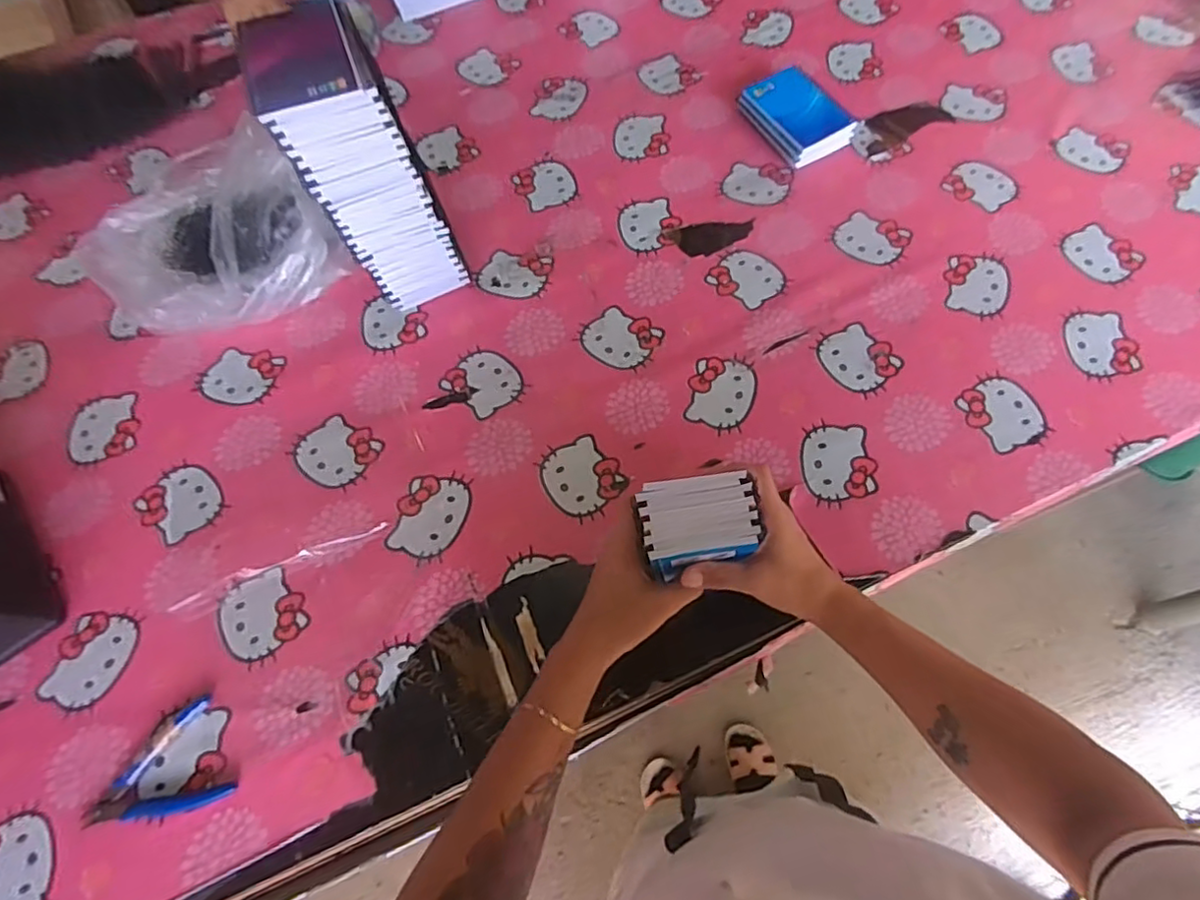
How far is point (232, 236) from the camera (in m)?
0.651
